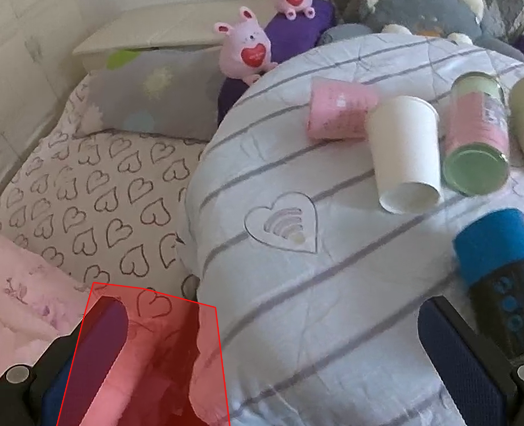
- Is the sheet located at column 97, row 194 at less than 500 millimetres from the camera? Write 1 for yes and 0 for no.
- 0
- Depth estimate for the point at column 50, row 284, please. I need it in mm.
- 616 millimetres
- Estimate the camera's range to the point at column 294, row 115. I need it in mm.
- 394 millimetres
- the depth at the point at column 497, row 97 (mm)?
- 292 millimetres
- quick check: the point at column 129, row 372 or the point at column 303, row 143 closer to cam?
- the point at column 303, row 143
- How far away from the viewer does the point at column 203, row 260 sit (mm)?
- 319 millimetres
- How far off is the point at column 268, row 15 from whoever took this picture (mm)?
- 1147 millimetres
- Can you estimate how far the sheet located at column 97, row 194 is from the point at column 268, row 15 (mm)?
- 867 millimetres
